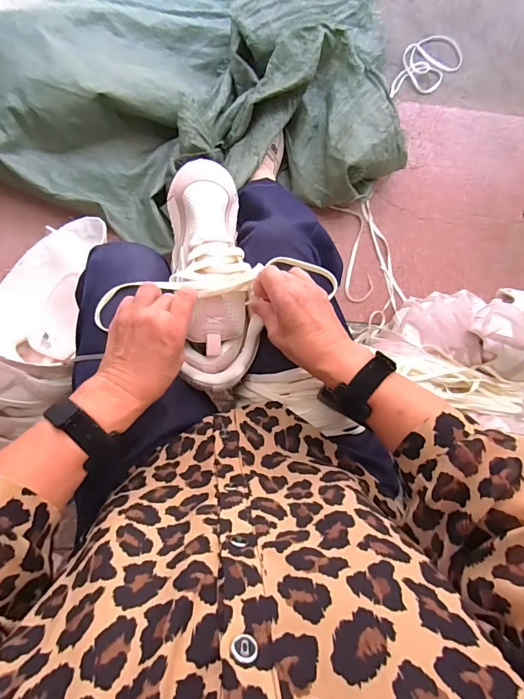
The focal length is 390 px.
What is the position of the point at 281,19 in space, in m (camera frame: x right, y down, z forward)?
(0.035, -0.610, 0.728)

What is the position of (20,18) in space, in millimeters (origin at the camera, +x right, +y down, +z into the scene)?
(-410, -562, 669)

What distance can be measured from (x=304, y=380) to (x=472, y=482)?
0.190 meters

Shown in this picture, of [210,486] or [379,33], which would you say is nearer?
[210,486]

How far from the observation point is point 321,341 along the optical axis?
0.357 meters

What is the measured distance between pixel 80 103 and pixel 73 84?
28 mm

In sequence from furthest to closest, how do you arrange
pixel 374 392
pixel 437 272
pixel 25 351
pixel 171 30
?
1. pixel 437 272
2. pixel 171 30
3. pixel 25 351
4. pixel 374 392

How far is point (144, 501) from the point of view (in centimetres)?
31.0

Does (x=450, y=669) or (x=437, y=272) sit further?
(x=437, y=272)

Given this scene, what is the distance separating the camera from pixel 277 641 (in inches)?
7.10

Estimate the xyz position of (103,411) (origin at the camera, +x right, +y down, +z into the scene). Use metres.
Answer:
(-0.128, 0.050, 0.317)

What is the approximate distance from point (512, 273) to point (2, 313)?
1.048m

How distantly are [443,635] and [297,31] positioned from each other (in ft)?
2.924

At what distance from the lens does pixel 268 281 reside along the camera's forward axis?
1.237 feet

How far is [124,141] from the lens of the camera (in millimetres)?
797

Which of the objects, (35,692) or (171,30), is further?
(171,30)

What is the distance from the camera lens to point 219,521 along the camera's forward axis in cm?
27.7

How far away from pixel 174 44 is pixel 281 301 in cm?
72.1

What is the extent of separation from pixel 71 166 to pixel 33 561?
73.8cm

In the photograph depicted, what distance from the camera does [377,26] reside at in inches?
31.62

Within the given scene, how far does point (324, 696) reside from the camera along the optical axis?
0.161 m

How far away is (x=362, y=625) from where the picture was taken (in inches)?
7.22

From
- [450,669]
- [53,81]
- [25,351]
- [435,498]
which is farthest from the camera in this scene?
[53,81]
